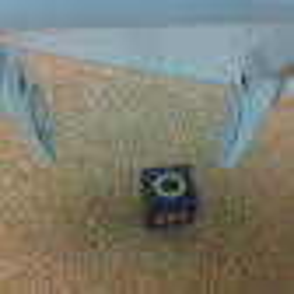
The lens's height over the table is 268 mm.
